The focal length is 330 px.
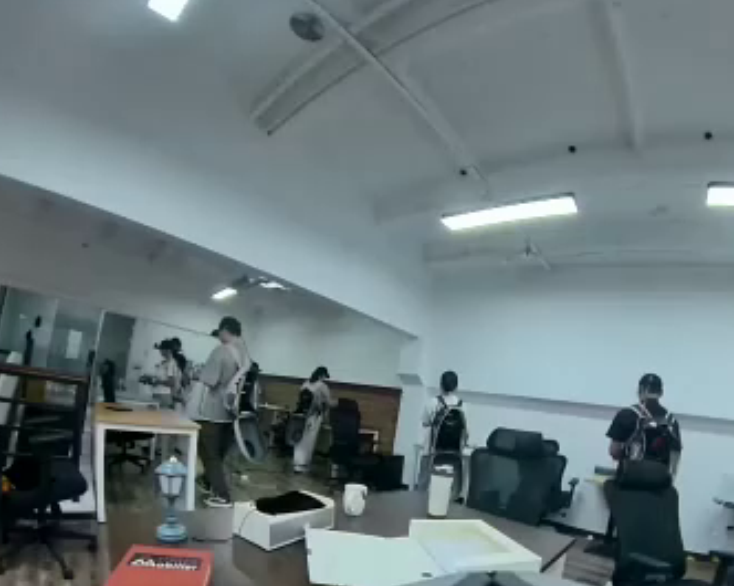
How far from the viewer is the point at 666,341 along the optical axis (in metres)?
2.35

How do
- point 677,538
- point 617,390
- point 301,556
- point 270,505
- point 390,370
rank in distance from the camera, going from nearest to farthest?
point 301,556
point 270,505
point 677,538
point 617,390
point 390,370

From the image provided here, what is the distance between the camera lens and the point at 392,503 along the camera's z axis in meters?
1.12

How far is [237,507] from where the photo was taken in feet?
2.46

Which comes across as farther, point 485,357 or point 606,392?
point 485,357

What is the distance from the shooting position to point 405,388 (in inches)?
174.84

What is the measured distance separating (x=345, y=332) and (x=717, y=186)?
506.3cm

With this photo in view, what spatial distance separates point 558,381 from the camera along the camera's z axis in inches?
117.49

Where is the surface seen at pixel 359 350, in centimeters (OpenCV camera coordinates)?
(-13.7, 87.4, 528.4)

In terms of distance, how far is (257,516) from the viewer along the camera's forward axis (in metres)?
0.71

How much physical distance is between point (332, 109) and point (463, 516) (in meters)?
3.21

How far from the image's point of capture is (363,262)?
13.154 feet

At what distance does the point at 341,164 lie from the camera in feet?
12.17

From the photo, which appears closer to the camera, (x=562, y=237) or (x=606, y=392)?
(x=606, y=392)

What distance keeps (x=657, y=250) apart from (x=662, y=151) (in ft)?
3.37

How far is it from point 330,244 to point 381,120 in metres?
1.32

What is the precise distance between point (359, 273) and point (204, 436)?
90.41 inches

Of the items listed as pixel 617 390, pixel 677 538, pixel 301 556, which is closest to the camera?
pixel 301 556

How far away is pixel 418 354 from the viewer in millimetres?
4337

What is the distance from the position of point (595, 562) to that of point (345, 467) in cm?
307.3

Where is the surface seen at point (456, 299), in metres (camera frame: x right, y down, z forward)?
(1.155, 0.058, 4.378)

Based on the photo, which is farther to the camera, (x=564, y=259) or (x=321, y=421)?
(x=321, y=421)

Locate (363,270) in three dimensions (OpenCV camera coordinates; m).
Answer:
(-0.039, -0.250, 3.997)
